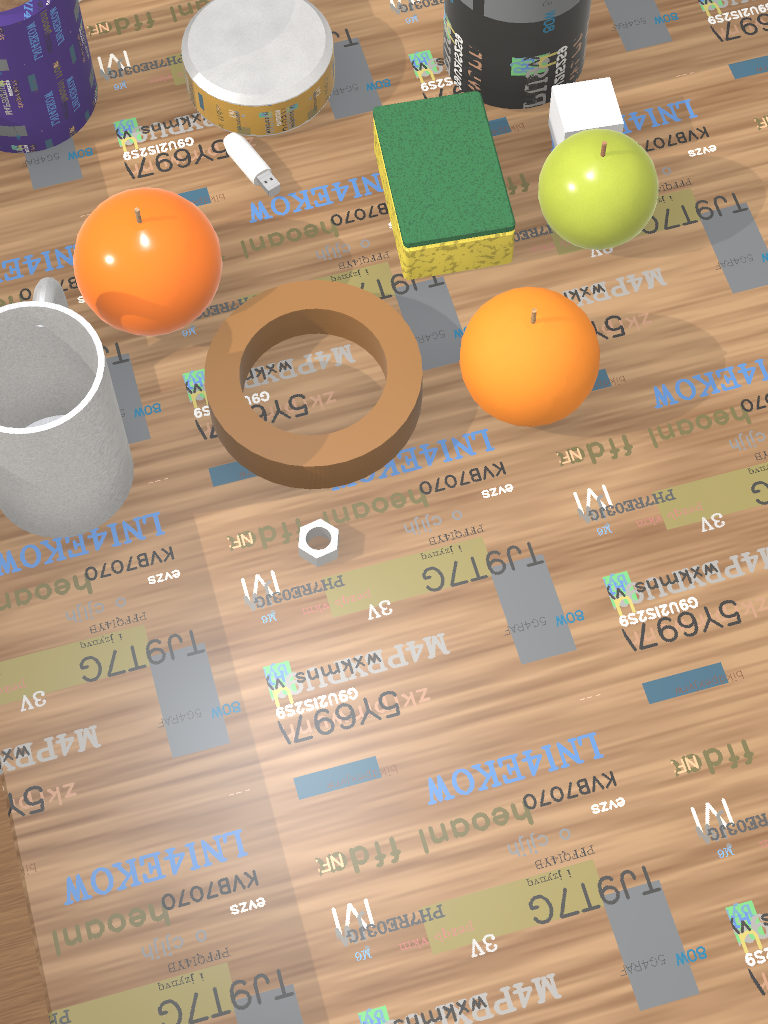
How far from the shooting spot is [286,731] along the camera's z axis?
926 mm

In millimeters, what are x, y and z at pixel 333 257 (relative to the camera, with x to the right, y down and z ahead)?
(-27, -138, 1052)

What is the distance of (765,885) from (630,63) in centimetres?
48.5

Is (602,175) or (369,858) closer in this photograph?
(369,858)

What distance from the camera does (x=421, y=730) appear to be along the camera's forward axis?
925 mm

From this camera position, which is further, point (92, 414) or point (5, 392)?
point (5, 392)

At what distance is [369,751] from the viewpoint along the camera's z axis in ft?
3.019

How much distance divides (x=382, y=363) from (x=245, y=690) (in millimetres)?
192

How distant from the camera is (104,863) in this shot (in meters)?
0.897

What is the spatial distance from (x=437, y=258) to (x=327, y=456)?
136 mm

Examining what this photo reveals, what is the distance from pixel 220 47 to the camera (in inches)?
42.35

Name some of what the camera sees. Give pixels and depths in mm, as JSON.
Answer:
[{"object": "can", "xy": [258, 64], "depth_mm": 1070}, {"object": "nut", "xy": [316, 531], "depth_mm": 969}]

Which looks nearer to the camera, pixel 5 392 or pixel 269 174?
pixel 5 392

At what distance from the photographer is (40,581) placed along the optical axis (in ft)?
3.164

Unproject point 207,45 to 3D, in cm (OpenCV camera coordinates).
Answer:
(-9.8, -25.9, 107.7)

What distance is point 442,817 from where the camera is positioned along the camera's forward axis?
2.968ft

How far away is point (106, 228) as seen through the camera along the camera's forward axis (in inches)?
38.55

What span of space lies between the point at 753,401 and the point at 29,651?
0.391 meters
